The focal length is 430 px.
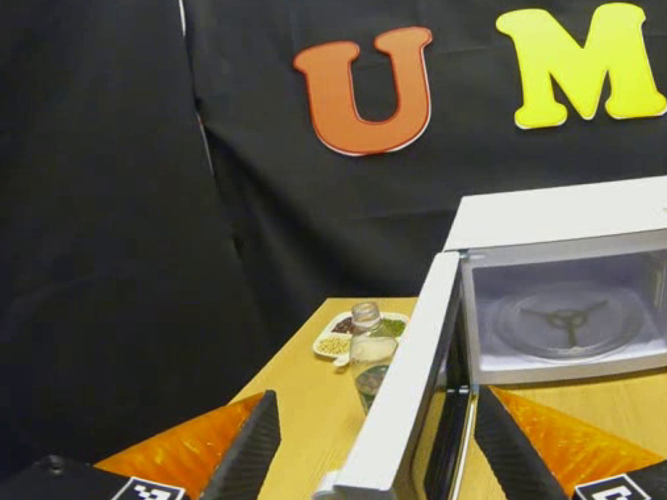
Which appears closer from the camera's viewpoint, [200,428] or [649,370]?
[200,428]

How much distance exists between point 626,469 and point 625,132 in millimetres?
896

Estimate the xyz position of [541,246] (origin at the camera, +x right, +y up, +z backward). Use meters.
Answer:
(0.213, 0.000, -0.396)

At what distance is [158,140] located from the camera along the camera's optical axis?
83.0 centimetres

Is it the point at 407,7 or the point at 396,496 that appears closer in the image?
the point at 396,496

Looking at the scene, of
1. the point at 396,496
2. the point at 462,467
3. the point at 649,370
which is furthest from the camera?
the point at 649,370

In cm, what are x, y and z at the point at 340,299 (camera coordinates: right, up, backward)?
(1.3, -12.1, -89.9)

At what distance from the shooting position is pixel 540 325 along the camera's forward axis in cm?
56.0

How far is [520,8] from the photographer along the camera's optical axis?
685 mm

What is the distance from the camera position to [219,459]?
0.10 metres

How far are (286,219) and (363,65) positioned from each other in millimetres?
436

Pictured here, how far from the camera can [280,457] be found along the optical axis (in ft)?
1.53

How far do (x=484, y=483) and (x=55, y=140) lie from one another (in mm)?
910

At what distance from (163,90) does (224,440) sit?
90.9 centimetres

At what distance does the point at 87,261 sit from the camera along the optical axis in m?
0.73

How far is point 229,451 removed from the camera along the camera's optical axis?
105mm

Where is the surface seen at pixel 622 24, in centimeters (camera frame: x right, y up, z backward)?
(61.1, 54.3, -61.7)

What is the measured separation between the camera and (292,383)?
2.037ft

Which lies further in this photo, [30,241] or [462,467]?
[30,241]

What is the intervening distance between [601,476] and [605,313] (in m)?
0.57

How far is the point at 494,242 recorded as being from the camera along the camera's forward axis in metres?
0.43

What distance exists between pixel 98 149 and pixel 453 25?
2.610 feet

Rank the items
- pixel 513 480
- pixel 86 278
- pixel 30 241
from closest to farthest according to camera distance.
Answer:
pixel 513 480
pixel 30 241
pixel 86 278
